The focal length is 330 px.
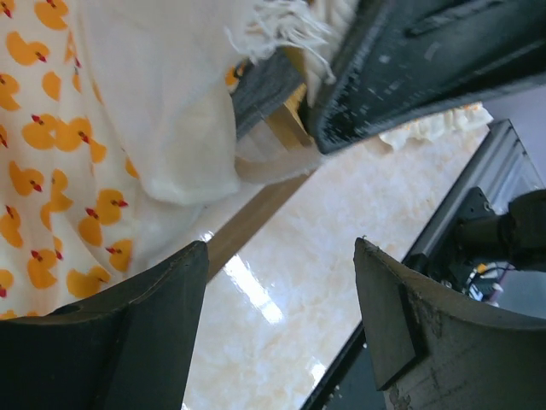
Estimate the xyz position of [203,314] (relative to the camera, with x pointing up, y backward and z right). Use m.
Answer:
(-0.090, -0.274, -0.061)

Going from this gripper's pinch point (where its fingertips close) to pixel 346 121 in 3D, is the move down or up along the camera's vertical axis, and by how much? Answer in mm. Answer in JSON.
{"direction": "up", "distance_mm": 42}

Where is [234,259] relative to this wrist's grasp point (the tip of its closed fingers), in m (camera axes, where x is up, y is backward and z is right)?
(-0.029, -0.148, -0.039)

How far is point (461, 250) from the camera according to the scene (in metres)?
0.457

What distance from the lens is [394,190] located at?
42.8 cm

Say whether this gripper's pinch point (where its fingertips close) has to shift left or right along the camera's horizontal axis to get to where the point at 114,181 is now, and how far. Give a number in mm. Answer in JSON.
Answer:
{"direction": "left", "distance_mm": 72}

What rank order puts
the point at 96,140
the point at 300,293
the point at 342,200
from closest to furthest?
the point at 96,140
the point at 300,293
the point at 342,200

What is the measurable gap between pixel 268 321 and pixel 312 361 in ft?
0.210

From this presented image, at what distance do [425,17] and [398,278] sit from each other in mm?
67

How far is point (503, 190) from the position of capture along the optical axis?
0.572 metres

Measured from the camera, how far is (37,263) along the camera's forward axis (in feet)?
0.446

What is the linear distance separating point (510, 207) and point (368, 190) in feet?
0.570

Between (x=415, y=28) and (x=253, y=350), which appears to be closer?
(x=415, y=28)

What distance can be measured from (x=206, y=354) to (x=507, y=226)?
1.222ft

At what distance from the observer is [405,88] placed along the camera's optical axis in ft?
0.282

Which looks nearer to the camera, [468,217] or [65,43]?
[65,43]

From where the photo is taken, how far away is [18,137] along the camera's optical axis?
14.6cm

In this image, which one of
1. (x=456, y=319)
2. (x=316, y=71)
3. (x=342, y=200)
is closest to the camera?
(x=456, y=319)

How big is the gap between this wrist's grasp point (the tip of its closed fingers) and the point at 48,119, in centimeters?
12.2

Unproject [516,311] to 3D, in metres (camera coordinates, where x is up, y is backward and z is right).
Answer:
(-0.168, -0.523, 0.380)

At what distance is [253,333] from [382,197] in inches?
9.01

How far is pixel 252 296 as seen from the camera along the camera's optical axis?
300mm

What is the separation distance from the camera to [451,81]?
0.284 ft

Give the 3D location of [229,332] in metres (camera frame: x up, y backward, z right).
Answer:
(-0.108, -0.283, -0.041)

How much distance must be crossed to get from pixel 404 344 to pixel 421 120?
16.19 inches

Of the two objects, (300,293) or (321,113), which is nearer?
(321,113)

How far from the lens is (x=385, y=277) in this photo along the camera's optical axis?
4.05 inches
